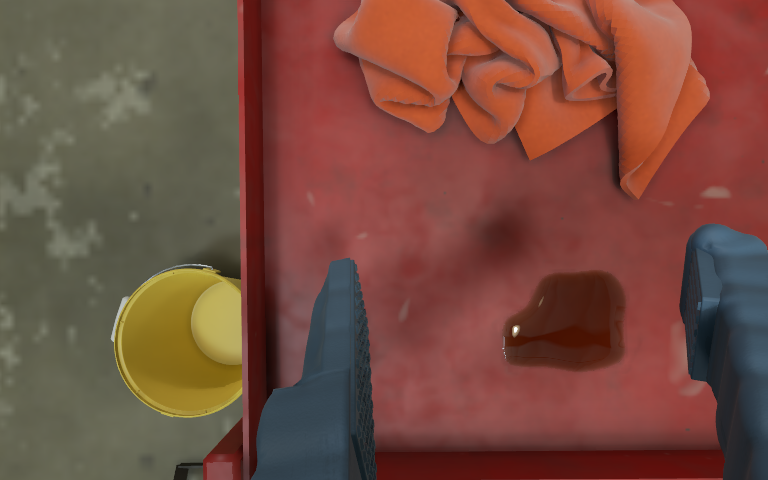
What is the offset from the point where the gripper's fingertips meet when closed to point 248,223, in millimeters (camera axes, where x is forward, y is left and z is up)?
(138, 85, 34)

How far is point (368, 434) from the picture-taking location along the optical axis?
0.13 m

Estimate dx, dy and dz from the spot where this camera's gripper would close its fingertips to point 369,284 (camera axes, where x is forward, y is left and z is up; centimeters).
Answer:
(17.6, 0.2, -1.2)

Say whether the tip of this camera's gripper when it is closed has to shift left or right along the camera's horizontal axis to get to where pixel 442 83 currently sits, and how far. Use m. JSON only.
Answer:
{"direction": "right", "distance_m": 0.048}

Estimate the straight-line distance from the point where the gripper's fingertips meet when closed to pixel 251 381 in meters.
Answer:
0.18

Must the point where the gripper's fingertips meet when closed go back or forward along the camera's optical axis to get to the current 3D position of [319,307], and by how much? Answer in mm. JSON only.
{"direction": "back", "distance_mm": 21}

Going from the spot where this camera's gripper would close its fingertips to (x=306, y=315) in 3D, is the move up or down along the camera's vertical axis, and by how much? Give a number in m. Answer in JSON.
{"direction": "down", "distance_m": 0.036}

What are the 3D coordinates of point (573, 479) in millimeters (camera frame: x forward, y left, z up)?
(326, -125, -158)

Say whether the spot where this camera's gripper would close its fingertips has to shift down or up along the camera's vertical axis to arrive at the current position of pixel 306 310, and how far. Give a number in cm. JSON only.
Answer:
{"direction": "down", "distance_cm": 3.2}

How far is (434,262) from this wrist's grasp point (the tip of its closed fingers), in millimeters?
181

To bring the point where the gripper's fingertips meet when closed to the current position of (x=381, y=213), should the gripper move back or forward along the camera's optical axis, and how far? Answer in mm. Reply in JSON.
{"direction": "forward", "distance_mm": 177}

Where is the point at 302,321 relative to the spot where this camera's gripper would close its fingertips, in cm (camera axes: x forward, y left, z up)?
(17.7, 5.4, -4.0)

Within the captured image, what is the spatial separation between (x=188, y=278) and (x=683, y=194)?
0.91 meters

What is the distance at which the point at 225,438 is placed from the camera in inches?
13.91

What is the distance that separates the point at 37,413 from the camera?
1.20 metres

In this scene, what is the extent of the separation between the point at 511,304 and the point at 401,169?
0.435 ft

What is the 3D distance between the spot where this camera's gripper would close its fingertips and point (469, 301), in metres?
0.19

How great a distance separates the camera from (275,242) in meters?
0.38

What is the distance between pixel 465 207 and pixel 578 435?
192mm

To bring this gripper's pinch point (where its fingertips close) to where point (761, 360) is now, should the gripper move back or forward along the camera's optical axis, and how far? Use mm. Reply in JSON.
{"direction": "back", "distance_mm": 87}
